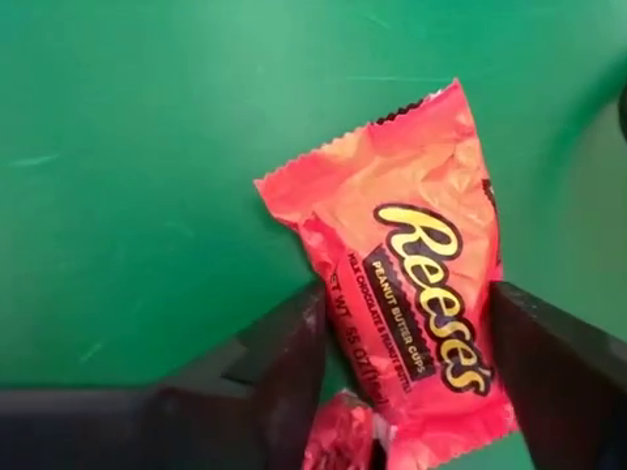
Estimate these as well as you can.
Query: Relative to the gripper's current aim, how far over and up or down is the orange candy packet seen at <383, 197>? Tell me briefly.
Result: Slide 7 mm left and 30 mm up.
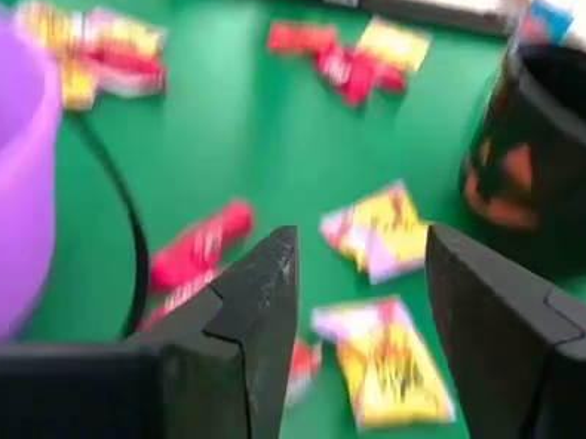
Query: Relative to the gripper's current aim, how far over and up or down is the red candy seen at <190, 255>? Tell me briefly.
Result: Slide 89 mm left and 99 mm down.
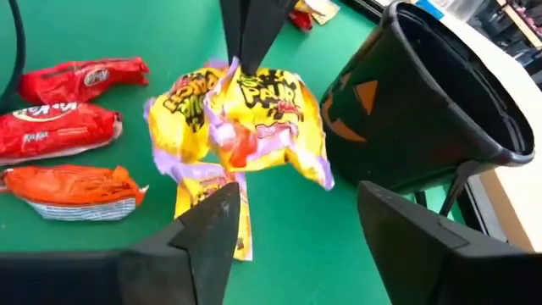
Query: Relative to the gripper's current aim, how far over and up or down is the yellow candy packet seen at <260, 107>? Tell me briefly.
Result: Slide 15 mm left and 30 mm up.
